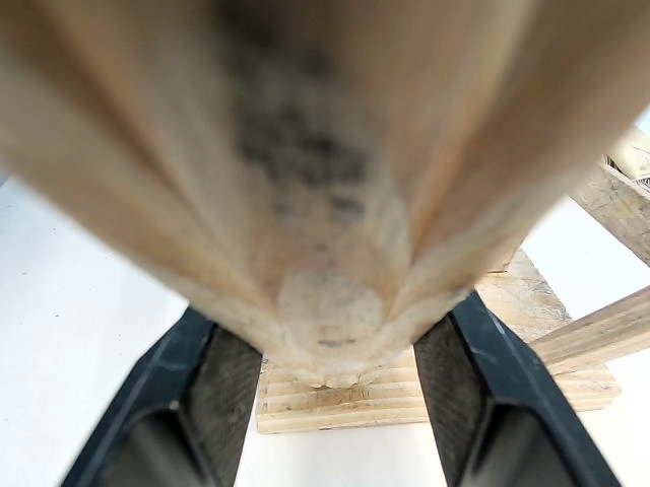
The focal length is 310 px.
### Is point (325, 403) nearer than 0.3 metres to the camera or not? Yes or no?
Yes.

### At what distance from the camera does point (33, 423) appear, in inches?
Approx. 7.3 inches.

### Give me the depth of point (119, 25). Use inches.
Approx. 1.3 inches.

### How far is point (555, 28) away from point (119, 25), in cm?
Approx. 4.8 centimetres.

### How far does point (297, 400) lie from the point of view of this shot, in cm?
Approx. 16.6 centimetres.

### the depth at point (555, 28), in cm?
Approx. 3.3 centimetres.

